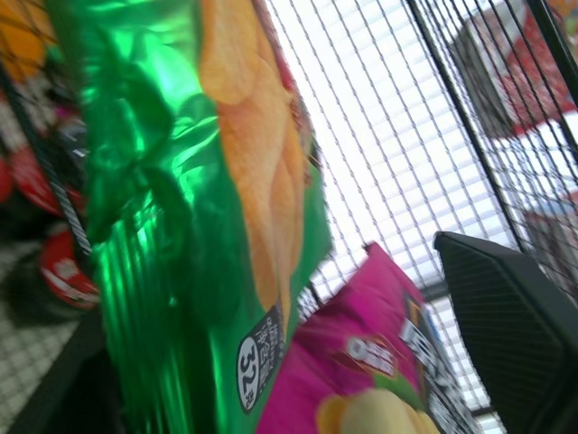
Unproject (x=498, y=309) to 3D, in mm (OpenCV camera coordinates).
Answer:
(44, 19, 73)

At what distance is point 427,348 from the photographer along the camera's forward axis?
0.559 ft

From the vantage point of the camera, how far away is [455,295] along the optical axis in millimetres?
91

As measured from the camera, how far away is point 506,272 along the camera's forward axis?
71mm

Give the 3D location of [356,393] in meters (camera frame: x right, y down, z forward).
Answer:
(0.025, 0.062, 0.124)

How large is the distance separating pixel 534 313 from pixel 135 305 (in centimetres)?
6.9

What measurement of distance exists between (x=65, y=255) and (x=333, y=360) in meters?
0.185

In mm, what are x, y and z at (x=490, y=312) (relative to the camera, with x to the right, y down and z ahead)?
(44, 21, 76)

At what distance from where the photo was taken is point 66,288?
0.757 ft

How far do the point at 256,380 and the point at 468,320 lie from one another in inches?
2.06

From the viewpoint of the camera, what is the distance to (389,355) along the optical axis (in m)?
0.147

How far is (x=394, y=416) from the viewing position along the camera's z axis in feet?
0.406

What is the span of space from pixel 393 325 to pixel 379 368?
3.0 centimetres

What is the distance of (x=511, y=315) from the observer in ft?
0.226

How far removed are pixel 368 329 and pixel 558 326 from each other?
0.098 metres

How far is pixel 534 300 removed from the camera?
64 mm

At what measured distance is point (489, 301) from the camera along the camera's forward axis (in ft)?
0.249
